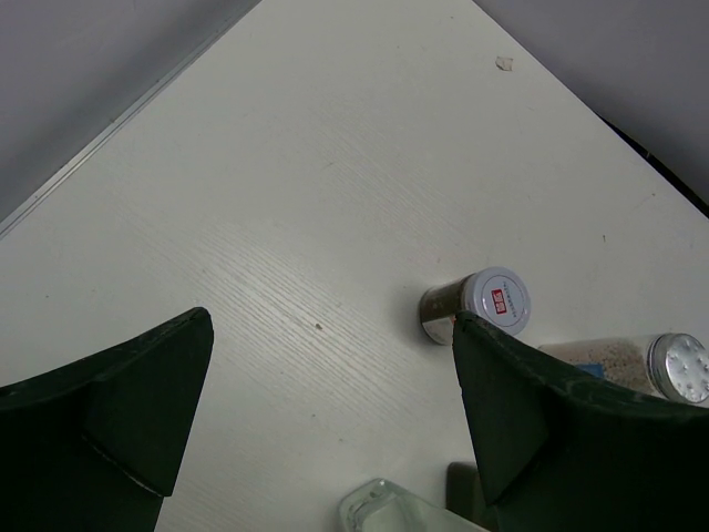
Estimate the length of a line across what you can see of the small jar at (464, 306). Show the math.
True span ≈ 10.6 cm
Edge pixels: (419, 313), (529, 296)
Span in the image = √((529 - 419)² + (313 - 296)²) = 111 px
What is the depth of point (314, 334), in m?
0.407
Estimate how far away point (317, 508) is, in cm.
37.2
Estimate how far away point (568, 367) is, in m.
0.091
